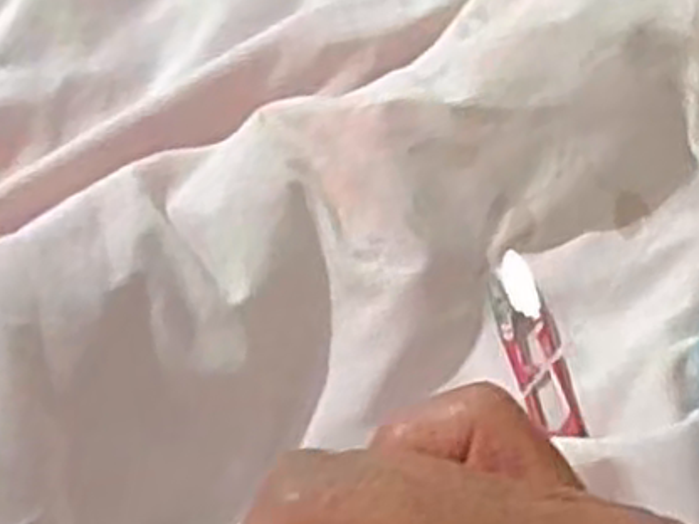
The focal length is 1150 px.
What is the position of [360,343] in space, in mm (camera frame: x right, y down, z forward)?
(5, 38, 527)

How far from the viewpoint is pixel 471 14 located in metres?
0.61

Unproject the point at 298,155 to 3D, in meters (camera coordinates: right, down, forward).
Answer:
(-0.025, -0.051, 0.559)

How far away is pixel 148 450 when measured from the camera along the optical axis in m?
0.48

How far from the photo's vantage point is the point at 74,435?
46.5 centimetres

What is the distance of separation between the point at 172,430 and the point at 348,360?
89 millimetres

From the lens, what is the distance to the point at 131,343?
49.0 centimetres

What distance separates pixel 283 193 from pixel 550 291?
13.2 cm

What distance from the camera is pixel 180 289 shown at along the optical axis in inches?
19.94

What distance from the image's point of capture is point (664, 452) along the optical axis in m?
0.43

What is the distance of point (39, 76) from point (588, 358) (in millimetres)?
359

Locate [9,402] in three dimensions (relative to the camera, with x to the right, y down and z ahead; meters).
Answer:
(-0.136, 0.057, 0.456)

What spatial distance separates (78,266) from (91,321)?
0.084 feet

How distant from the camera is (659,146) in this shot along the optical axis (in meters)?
0.53

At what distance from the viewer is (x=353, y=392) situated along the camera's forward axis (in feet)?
1.72

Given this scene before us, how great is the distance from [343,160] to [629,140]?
132 mm

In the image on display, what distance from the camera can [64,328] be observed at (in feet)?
1.57
